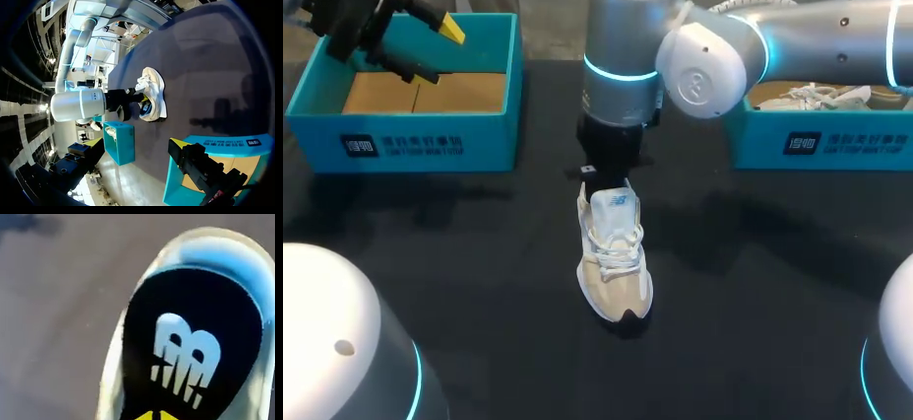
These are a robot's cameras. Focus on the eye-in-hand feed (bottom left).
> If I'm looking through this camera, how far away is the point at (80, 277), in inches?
It's 7.8 inches away.
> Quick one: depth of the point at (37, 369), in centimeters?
I'd say 21.1 centimeters.
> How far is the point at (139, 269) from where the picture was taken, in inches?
It's about 7.3 inches away.
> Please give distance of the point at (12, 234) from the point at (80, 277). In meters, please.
0.137 meters or so.
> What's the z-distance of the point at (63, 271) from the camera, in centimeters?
The point at (63, 271) sits about 20.3 centimeters away.
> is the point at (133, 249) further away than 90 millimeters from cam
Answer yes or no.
Yes.
